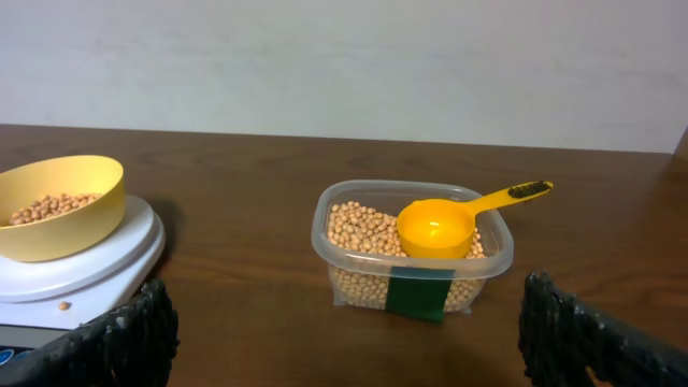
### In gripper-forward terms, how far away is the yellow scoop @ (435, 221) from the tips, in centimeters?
18.9cm.

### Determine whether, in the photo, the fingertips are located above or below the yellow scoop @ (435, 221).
Below.

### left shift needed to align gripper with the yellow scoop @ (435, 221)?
No.

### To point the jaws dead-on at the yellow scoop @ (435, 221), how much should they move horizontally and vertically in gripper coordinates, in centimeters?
Right: 8.0cm, then down: 7.6cm.

